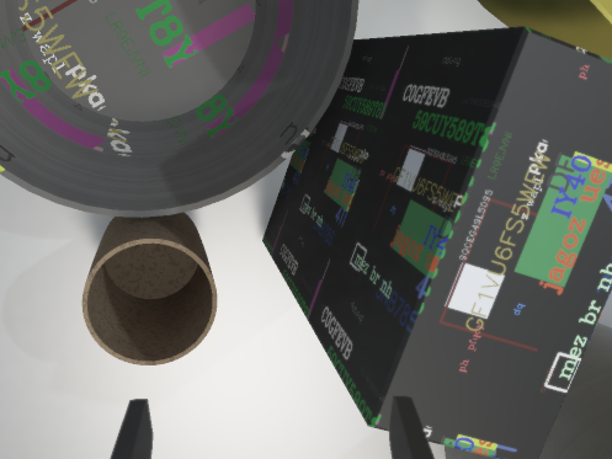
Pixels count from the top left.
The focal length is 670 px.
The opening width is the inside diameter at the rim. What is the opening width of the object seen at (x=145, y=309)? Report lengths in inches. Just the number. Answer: 1.5
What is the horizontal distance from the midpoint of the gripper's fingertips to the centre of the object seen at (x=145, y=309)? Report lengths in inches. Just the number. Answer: 1.2
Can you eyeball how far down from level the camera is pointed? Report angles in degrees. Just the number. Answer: 71
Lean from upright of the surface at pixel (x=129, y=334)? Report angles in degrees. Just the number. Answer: 1
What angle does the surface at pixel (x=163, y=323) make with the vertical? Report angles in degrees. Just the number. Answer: 1
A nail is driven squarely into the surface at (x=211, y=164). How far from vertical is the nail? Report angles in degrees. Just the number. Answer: 60
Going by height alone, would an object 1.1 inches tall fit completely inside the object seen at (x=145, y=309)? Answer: Yes
